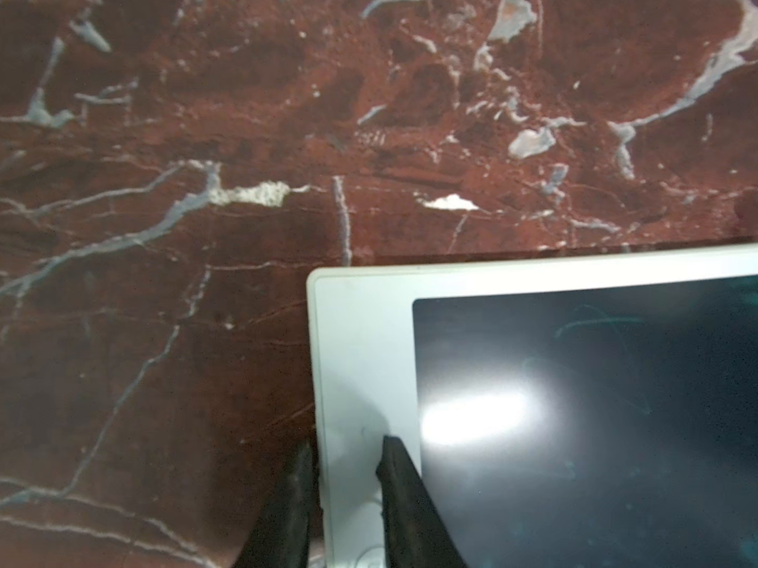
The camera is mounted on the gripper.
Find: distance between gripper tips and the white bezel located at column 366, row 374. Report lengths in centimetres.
2.1 cm.
